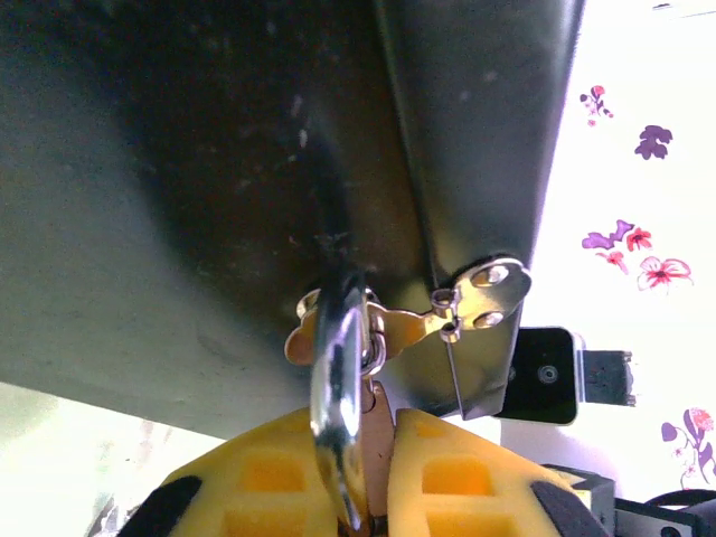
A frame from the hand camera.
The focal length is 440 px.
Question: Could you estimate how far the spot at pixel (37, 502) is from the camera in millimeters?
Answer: 120 mm.

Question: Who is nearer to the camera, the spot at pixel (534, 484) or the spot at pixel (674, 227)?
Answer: The spot at pixel (534, 484).

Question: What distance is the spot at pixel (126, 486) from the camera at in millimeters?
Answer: 151 mm.

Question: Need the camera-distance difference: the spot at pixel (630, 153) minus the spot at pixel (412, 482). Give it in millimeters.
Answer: 581 mm.

